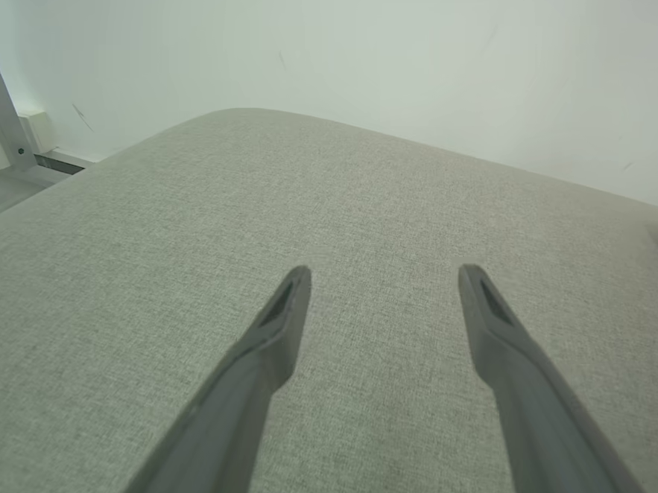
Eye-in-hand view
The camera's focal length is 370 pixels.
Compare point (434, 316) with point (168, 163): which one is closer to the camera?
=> point (434, 316)
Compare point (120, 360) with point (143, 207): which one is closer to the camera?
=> point (120, 360)
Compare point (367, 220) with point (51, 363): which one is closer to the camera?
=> point (51, 363)
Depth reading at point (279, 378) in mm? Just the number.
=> 87
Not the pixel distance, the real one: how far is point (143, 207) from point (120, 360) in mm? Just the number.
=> 134
